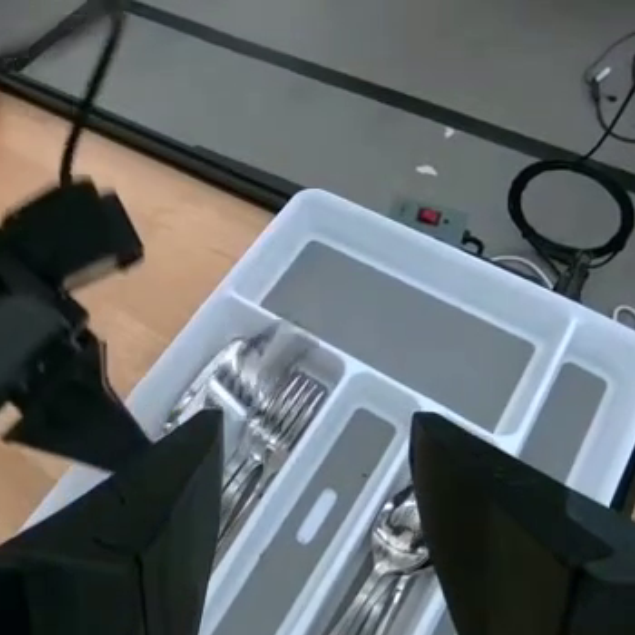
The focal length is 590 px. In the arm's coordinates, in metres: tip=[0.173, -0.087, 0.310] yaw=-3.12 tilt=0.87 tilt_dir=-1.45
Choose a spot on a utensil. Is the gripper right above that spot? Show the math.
Utensil: at (400, 552)
Going straight down, the gripper lands at: (337, 586)
Gap right in the image ≈ 0.040 m
Gap up in the image ≈ 0.020 m
Image right, in the arm's axes = (cos(yaw), sin(yaw)) = (cos(-3.12), sin(-3.12)) = (-1.000, -0.022)
Image up, in the arm's axes = (-sin(yaw), cos(yaw)) = (0.022, -1.000)
Move = gap right × image right + gap up × image up = 0.040 × (-1.000, -0.022) + 0.020 × (0.022, -1.000) = (-0.040, -0.021) m
Target = tip + move = (0.173, -0.087) + (-0.040, -0.021) = (0.133, -0.108) m
Length of the move = √((-0.040)² + (-0.021)²) = 0.045 m
Lined up (within 0.02 m)? 0.045 ≥ 0.02, so no
